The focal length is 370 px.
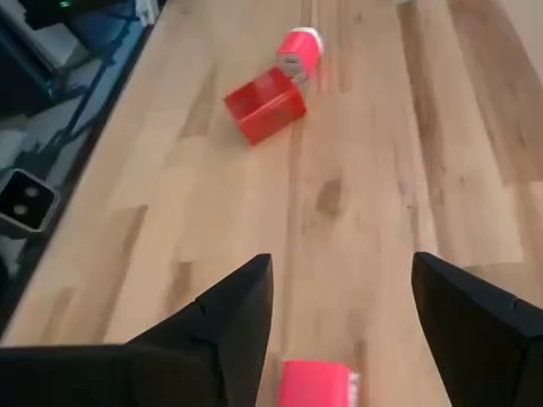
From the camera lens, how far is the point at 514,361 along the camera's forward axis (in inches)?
2.23

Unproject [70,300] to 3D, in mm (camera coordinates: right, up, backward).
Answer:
(-148, -72, -290)

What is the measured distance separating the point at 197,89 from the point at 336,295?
27.4cm

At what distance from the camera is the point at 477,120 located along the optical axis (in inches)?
9.35

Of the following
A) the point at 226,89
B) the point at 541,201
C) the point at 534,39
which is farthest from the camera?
the point at 226,89

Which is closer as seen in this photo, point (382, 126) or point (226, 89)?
point (382, 126)

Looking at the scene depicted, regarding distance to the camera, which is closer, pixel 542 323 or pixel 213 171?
pixel 542 323

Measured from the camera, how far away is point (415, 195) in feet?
0.74

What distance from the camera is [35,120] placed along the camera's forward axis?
2385mm

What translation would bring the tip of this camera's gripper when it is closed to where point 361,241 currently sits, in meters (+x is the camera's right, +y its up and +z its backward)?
(0.033, -0.005, -0.116)

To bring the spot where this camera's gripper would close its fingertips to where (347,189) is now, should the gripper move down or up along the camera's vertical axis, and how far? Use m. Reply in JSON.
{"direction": "up", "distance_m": 0.028}

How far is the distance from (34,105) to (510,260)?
9.289 ft

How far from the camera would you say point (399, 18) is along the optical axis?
13.09 inches

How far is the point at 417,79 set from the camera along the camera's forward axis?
0.28m

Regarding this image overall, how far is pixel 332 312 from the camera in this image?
0.675 feet

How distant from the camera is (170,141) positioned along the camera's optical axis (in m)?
0.36

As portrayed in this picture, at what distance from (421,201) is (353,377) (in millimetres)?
111

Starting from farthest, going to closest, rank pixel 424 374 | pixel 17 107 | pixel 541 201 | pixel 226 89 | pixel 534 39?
pixel 17 107 > pixel 226 89 > pixel 534 39 > pixel 541 201 > pixel 424 374

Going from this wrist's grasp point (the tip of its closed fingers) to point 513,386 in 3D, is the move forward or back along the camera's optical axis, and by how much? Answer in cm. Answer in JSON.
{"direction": "back", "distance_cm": 5.0}

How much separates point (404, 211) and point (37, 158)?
32.9 centimetres

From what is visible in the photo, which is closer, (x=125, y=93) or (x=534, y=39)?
(x=534, y=39)

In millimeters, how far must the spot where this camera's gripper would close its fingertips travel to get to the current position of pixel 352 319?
105

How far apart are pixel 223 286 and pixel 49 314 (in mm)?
266

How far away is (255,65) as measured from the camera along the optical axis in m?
0.38

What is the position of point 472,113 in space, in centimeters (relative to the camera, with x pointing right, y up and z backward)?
(14.1, 6.3, -24.2)

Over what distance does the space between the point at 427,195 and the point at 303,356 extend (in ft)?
0.40

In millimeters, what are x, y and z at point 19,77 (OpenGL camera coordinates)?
(-1452, 734, -2302)
